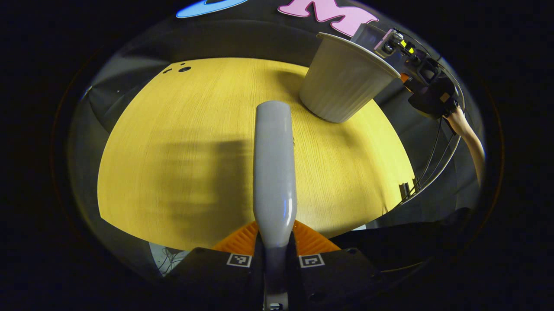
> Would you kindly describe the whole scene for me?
A gripper with orange parts is in front of a yellow wood-grain table, with a long, smooth grey object in the middle of the view. A pale bin is near the far right part of the table, and blue and pink shapes show on the dark background behind it. Part of a person's arm and some dark equipment are visible at the right.
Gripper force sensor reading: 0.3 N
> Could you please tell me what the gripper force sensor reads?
It reads 0.3 N.
> How far from the bin at pixel [343, 84] is the spot at pixel [274, 166]?
9.9 in
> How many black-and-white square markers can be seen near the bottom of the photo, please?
There are two black-and-white square markers.
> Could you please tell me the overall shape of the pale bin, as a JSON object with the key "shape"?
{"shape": "tapered cylinder"}
> Quick one: depth of the surface at [364, 137]?
13.9 in
